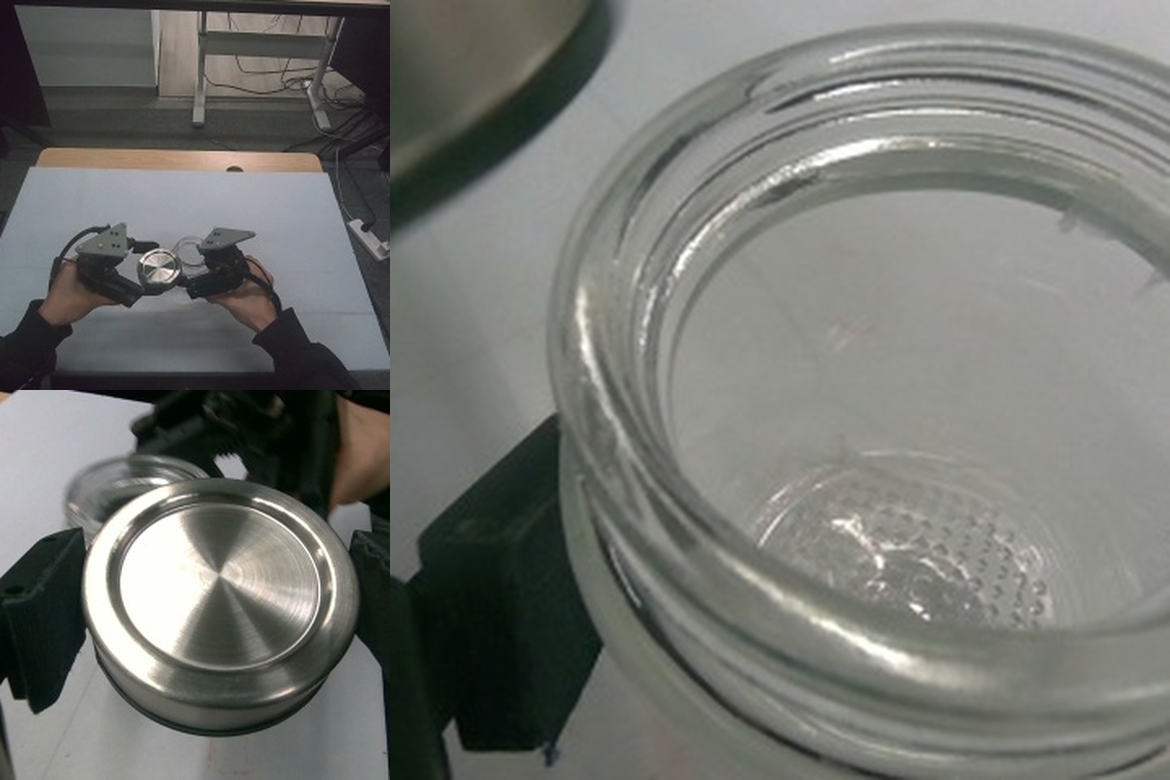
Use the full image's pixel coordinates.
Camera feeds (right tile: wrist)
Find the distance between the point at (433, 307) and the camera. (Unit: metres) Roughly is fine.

About 0.27 m

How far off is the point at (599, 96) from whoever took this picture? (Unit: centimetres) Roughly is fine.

About 34 cm

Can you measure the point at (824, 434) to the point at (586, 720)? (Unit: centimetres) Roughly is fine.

About 9 cm

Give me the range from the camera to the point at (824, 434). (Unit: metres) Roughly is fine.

About 0.20 m

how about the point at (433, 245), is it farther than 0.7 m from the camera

No

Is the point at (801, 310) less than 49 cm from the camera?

Yes

